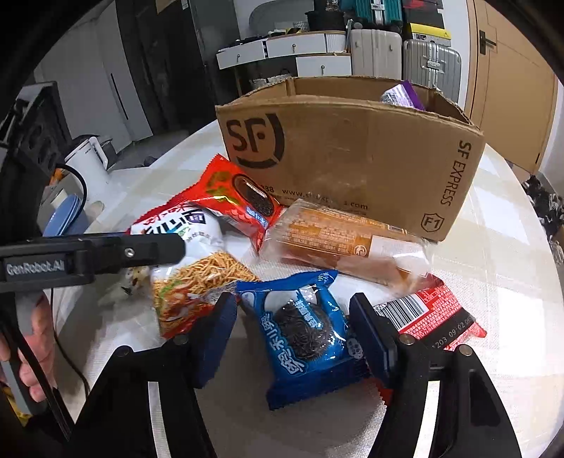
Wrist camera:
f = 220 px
Q1. Give the pixel coordinates of the blue cookie pack.
A1. (302, 330)

Q2. How far would I have to move to get from the point at (369, 358) to the cardboard box at (351, 155) in a straight line?
A2. Somewhere around 13.5 cm.

Q3. What is the direct line distance between the point at (133, 189) and the point at (300, 174)?
A3. About 35.3 cm apart.

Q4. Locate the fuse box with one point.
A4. I can't tell, because I don't see any fuse box.

